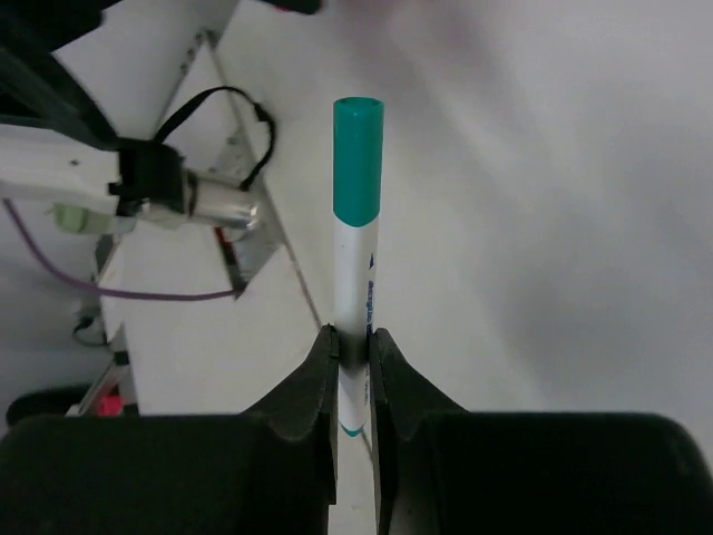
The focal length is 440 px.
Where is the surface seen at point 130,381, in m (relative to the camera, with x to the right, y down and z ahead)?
(-0.451, 0.210, 0.839)

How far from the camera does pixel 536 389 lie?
309 mm

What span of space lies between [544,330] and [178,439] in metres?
0.310

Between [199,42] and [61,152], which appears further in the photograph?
[199,42]

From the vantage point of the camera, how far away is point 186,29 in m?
0.711

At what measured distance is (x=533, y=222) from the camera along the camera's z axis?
0.316m

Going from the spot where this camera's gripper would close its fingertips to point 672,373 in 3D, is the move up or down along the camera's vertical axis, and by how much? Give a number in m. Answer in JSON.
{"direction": "down", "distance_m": 0.038}

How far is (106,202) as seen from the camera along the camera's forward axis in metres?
0.444

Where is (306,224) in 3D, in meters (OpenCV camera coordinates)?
(-0.065, -0.055, 0.495)

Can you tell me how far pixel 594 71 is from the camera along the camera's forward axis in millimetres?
292

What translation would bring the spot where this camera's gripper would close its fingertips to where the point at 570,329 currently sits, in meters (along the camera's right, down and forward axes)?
(0.142, 0.016, 0.146)

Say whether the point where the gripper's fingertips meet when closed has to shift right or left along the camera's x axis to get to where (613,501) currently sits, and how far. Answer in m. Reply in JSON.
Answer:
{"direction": "right", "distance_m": 0.020}

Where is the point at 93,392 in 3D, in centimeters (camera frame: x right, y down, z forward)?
(-57.5, 25.3, 91.8)

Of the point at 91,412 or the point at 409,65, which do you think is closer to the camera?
the point at 409,65

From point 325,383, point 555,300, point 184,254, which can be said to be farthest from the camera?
point 184,254

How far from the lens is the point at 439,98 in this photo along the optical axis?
37.7 centimetres

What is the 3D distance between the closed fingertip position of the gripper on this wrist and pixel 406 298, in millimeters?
247

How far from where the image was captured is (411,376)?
0.099 metres

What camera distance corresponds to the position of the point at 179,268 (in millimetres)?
705

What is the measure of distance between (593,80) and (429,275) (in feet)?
0.606

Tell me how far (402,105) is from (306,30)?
0.198 metres

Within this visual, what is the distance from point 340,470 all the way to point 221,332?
10.63 inches

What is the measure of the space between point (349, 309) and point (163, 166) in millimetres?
418

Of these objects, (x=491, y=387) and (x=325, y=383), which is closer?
(x=325, y=383)

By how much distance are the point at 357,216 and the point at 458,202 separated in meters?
0.263

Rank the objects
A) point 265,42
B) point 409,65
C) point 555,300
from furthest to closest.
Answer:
point 265,42 → point 409,65 → point 555,300

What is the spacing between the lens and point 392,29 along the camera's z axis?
41.9cm
